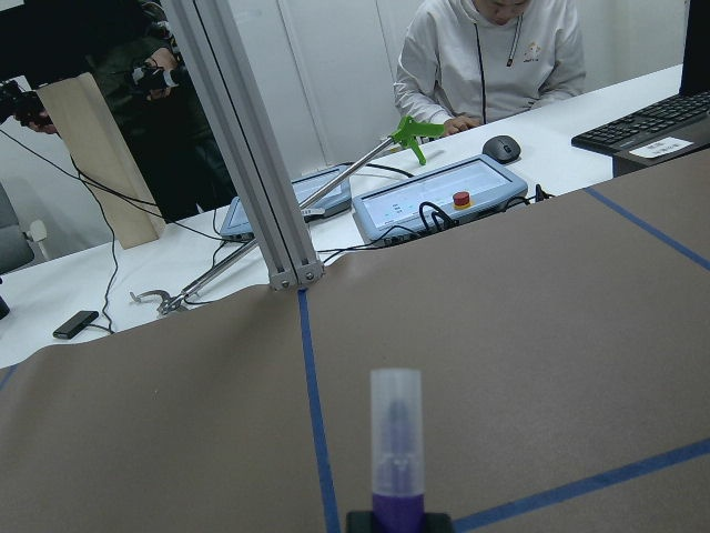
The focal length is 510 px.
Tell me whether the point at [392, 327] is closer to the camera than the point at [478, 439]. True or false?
false
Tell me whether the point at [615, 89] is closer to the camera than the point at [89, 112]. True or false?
false
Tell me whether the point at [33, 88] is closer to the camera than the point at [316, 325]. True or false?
false
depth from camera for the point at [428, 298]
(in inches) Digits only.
22.2
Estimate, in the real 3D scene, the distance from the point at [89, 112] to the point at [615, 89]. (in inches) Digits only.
50.0
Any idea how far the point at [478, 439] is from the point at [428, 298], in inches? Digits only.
7.9
